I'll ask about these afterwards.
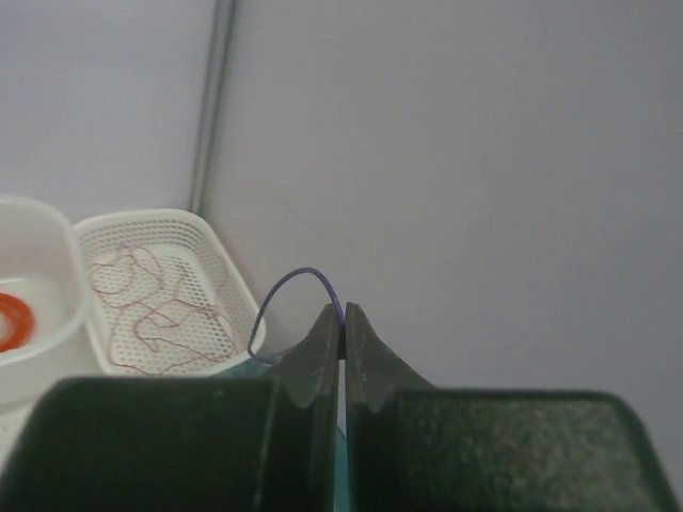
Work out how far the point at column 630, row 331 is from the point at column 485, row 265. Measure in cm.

11.8

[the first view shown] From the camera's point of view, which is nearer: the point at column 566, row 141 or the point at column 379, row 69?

point at column 566, row 141

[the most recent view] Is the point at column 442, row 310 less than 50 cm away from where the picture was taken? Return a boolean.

true

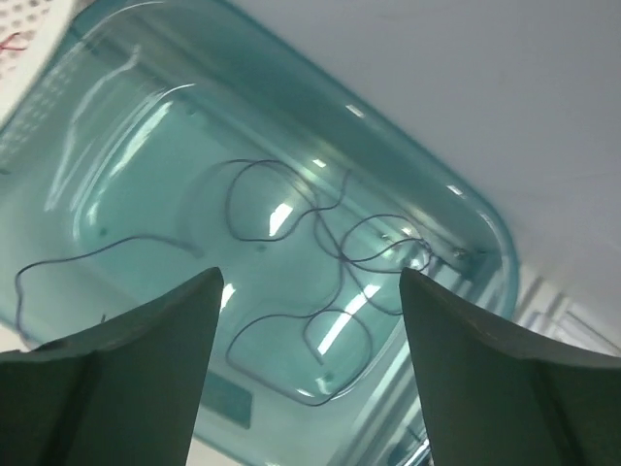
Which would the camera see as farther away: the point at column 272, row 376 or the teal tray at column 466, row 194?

point at column 272, row 376

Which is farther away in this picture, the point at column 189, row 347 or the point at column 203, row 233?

point at column 203, row 233

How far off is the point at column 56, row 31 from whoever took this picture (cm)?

23.4

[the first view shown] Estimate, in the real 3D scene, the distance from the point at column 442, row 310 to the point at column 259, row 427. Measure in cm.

39.9

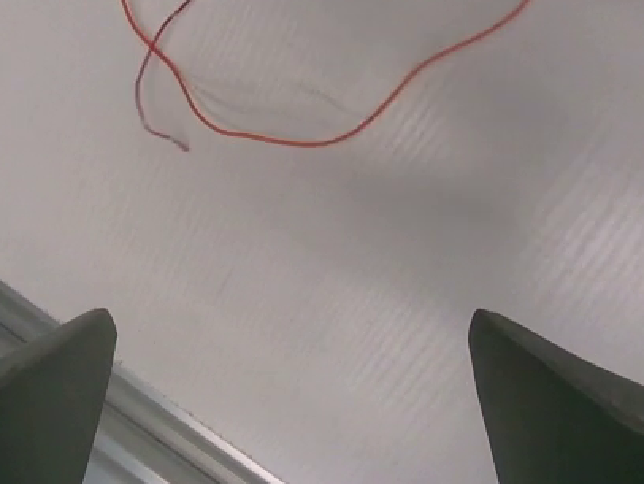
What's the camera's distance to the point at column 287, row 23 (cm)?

26.3

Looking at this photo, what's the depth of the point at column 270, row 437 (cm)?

29.5

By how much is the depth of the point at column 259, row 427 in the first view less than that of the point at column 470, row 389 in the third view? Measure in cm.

23.8

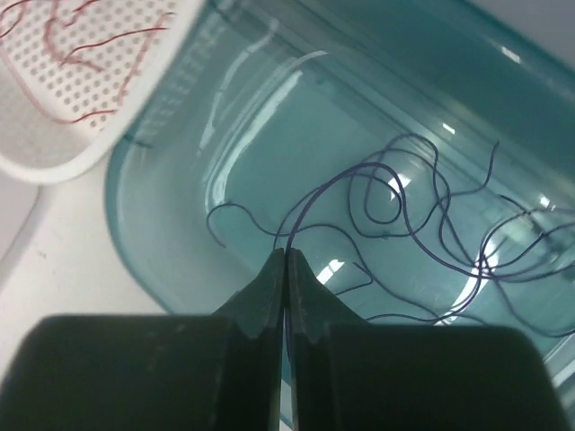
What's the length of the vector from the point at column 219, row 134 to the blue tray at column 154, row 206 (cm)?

9.1

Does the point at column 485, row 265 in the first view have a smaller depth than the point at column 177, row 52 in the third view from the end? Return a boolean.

false

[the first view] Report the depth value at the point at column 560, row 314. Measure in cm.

32.3

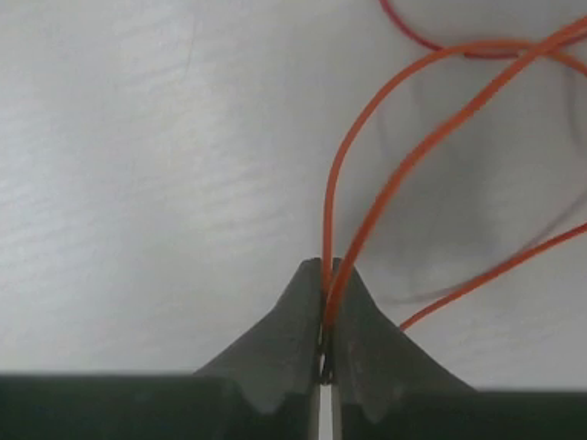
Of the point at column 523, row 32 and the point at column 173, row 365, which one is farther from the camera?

point at column 173, row 365

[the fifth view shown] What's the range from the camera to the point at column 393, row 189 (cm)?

15.1

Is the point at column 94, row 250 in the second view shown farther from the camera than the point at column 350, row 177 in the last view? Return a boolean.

true

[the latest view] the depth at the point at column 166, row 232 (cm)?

16.7

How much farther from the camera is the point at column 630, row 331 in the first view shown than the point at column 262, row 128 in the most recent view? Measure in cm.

13.7

